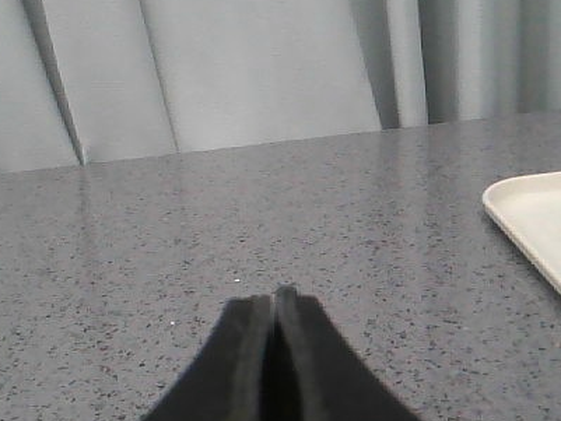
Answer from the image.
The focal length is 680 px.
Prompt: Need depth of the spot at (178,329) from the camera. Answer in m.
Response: About 0.334 m

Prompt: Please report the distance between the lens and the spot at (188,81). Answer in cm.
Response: About 62.1 cm

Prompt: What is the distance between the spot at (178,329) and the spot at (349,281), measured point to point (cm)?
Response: About 9.1 cm

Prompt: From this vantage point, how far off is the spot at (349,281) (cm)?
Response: About 36.0 cm

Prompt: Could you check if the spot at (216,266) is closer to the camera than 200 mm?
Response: No

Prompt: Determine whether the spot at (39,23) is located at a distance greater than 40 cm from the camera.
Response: Yes

